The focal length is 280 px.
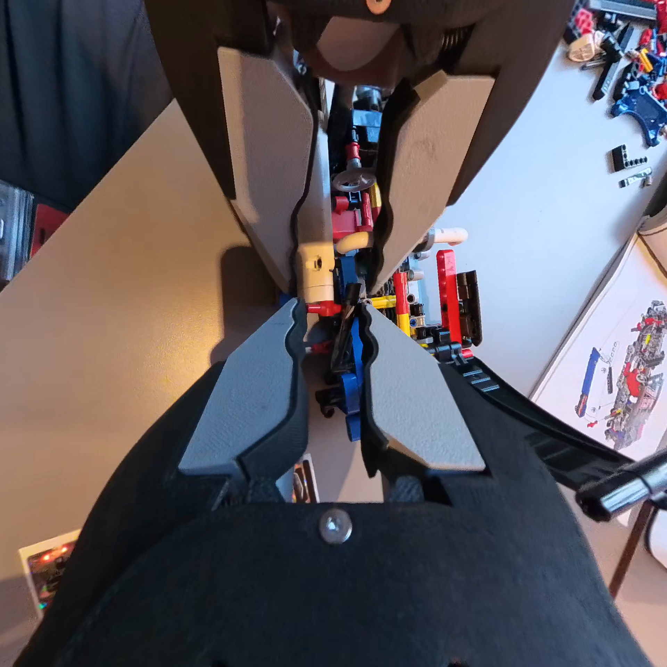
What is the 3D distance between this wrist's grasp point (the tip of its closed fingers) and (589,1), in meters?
0.390

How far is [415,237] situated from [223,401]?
9.8 cm

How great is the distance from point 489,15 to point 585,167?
309 mm

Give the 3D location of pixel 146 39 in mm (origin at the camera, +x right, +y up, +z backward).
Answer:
(-161, 255, -242)

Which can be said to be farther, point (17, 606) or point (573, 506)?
point (573, 506)

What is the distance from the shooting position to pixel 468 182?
101mm

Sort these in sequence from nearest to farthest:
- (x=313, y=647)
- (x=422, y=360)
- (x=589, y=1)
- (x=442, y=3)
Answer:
1. (x=313, y=647)
2. (x=442, y=3)
3. (x=422, y=360)
4. (x=589, y=1)

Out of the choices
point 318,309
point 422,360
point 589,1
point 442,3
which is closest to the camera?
point 442,3

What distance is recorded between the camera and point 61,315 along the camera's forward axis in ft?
0.500

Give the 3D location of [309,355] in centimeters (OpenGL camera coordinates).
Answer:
(-1.7, -1.5, -19.6)

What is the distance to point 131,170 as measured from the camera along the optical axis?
160 mm

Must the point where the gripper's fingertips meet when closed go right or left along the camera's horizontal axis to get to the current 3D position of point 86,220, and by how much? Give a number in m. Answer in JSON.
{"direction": "left", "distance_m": 0.136}

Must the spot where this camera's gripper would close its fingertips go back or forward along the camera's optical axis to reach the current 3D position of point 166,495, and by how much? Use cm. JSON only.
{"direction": "back", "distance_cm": 9.5}

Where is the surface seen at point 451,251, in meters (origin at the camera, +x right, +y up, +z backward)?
(0.076, 0.052, -0.179)

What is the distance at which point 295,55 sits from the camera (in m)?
0.101

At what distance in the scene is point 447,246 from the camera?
229 mm

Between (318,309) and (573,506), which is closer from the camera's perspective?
(318,309)

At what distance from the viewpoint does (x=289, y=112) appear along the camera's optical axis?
7.9 cm

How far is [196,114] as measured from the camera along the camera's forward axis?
77mm

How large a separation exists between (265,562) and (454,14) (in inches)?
4.57

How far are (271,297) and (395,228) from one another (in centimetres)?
10.0

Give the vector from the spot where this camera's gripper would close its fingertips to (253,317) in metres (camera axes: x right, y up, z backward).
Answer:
(-0.052, -0.003, -0.031)

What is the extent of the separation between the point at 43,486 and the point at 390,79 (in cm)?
25.0

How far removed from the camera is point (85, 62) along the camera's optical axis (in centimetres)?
22.6

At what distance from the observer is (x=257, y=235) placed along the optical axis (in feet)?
0.366

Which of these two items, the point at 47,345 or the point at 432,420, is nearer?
the point at 432,420

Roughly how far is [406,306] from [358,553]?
0.142m
